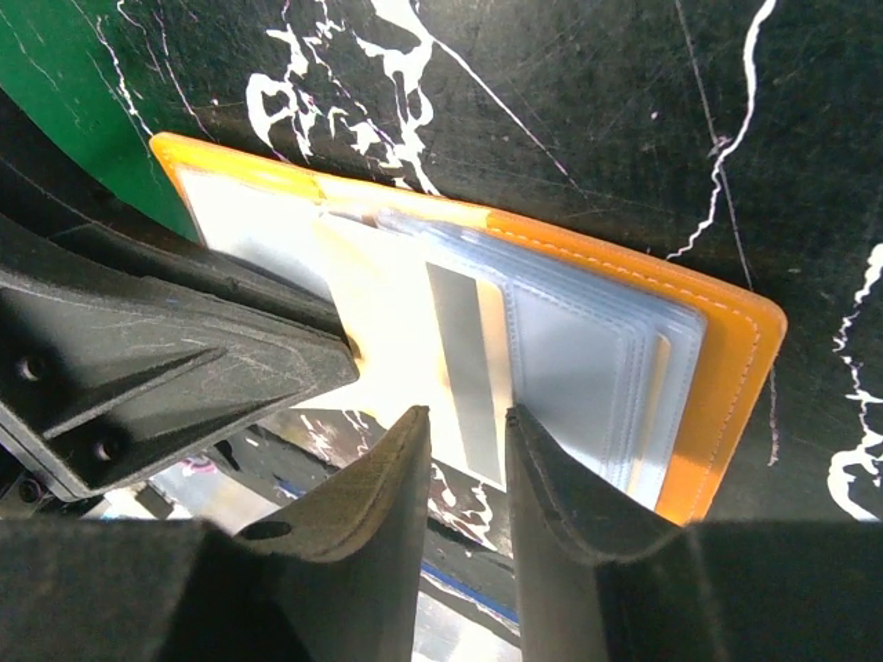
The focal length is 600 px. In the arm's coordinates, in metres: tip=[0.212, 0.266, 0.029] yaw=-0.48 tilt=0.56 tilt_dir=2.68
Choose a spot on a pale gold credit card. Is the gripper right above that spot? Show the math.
Pale gold credit card: pixel (402, 320)
Going straight down, the gripper lands at: (479, 396)
Error right in the image ≈ -0.022 m
Error up in the image ≈ 0.017 m
Image right, in the arm's axes = (cos(yaw), sin(yaw)) = (cos(-0.48), sin(-0.48)) = (0.887, -0.462)
Image up, in the arm's axes = (-sin(yaw), cos(yaw)) = (0.462, 0.887)
Move = error right · image right + error up · image up = -0.022 · (0.887, -0.462) + 0.017 · (0.462, 0.887) = (-0.012, 0.025) m
New position = tip + move = (0.212, 0.266) + (-0.012, 0.025) = (0.200, 0.291) m
Length of the move = √((-0.012)² + 0.025²) = 0.028 m
Lined up (within 0.02 m)? 0.028 ≥ 0.02, so no
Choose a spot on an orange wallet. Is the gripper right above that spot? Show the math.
Orange wallet: pixel (730, 362)
Going straight down, the gripper lands at: (479, 396)
Error right in the image ≈ 0.048 m
Error up in the image ≈ 0.044 m
Image right, in the arm's axes = (cos(yaw), sin(yaw)) = (cos(-0.48), sin(-0.48)) = (0.887, -0.462)
Image up, in the arm's axes = (-sin(yaw), cos(yaw)) = (0.462, 0.887)
Move = error right · image right + error up · image up = 0.048 · (0.887, -0.462) + 0.044 · (0.462, 0.887) = (0.063, 0.017) m
New position = tip + move = (0.212, 0.266) + (0.063, 0.017) = (0.275, 0.283) m
Length of the move = √(0.063² + 0.017²) = 0.065 m
Lined up (within 0.02 m)? 0.065 ≥ 0.02, so no
